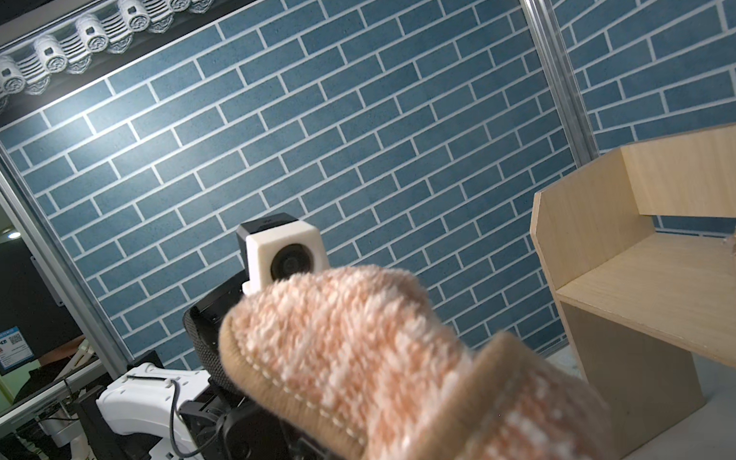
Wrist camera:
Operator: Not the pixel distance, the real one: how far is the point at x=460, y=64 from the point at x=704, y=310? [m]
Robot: Best guess: 0.545 meters.
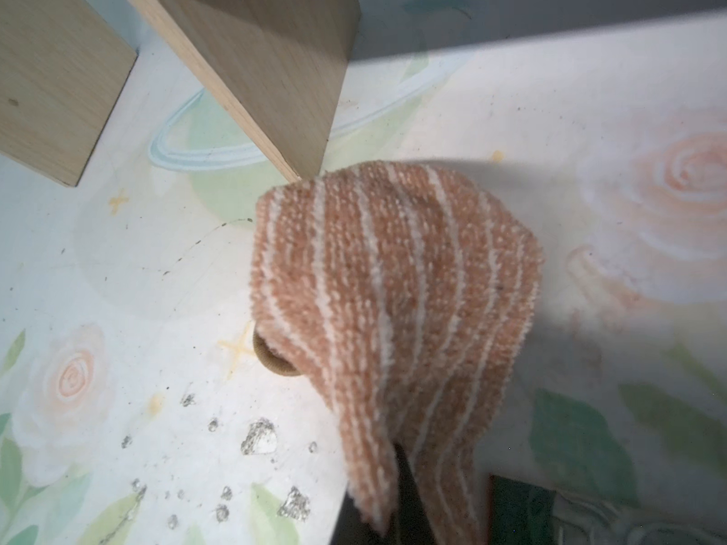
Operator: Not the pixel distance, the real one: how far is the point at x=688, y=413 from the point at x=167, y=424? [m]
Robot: Best guess: 0.251 meters.
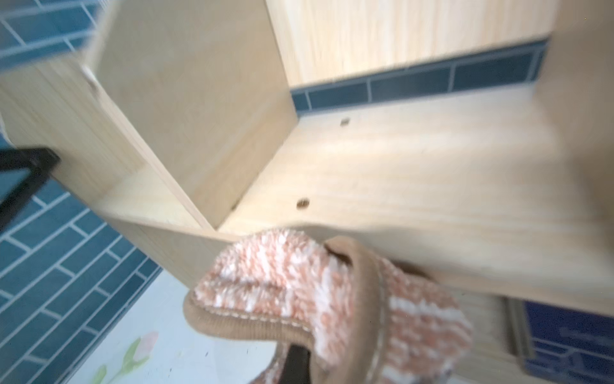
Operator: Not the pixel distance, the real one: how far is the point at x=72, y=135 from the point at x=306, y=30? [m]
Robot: Best guess: 0.243 meters.
